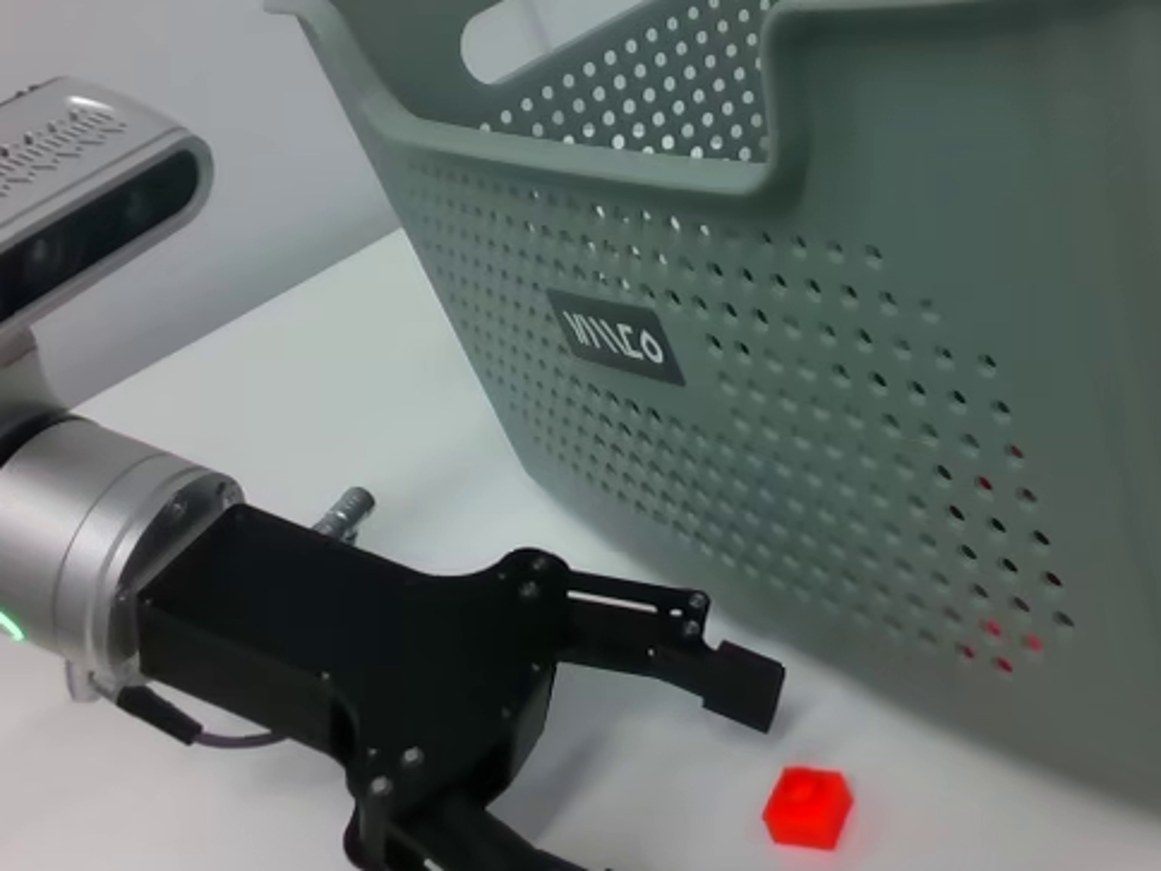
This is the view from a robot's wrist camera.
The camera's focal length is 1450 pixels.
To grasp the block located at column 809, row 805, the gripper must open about 21 mm.
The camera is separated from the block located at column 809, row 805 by 350 mm.
